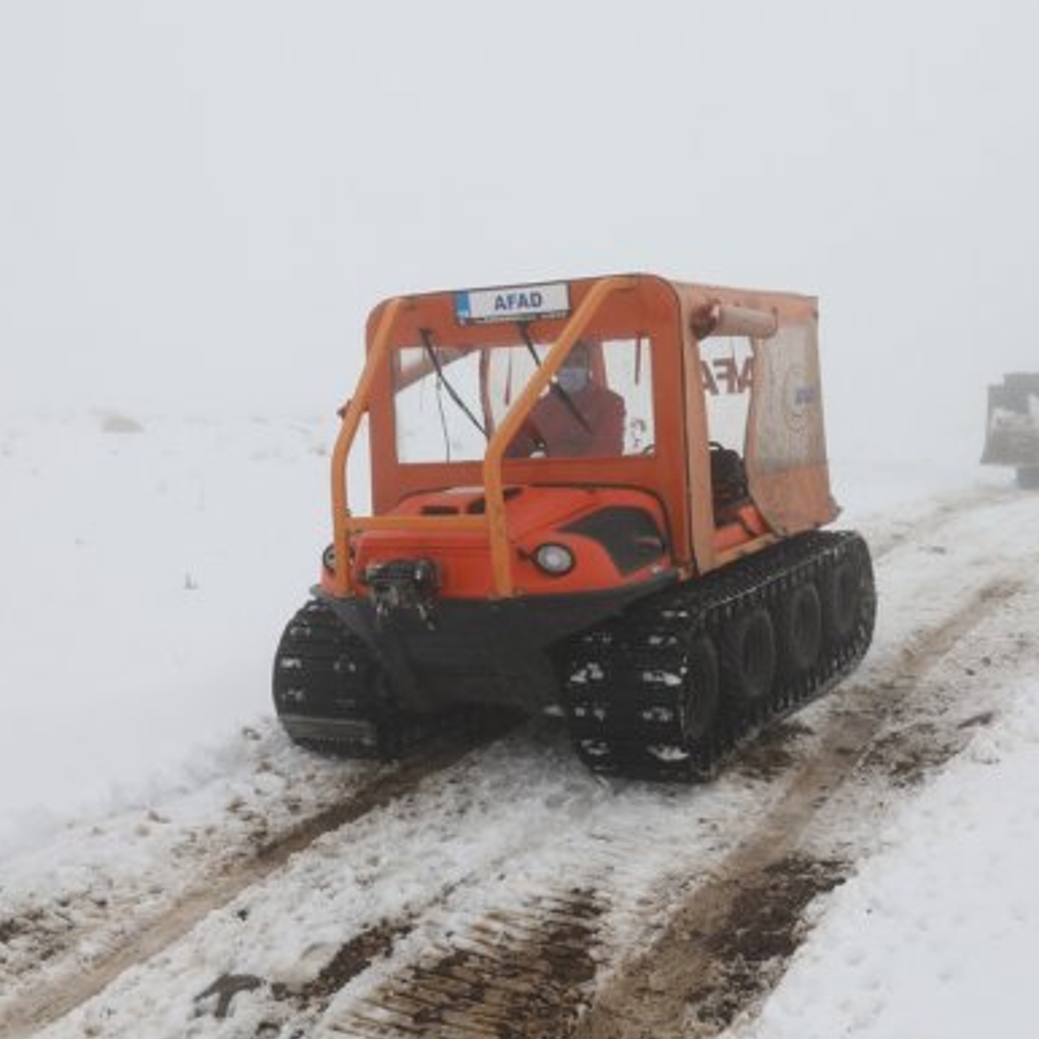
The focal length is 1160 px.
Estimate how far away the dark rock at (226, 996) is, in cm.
420.7
